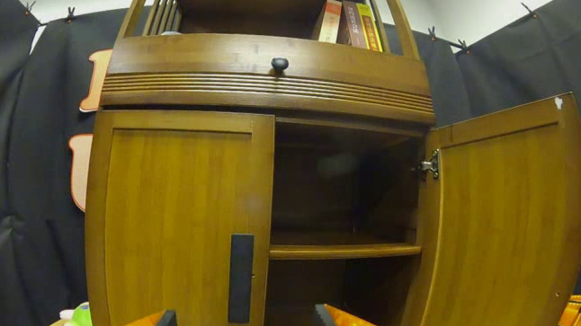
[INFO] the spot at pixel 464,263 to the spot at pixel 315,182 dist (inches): 20
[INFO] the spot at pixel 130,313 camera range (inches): 14
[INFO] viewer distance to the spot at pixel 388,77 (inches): 19
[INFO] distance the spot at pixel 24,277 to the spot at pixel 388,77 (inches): 51
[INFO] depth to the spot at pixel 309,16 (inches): 34
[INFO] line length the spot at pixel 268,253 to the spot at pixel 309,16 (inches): 34
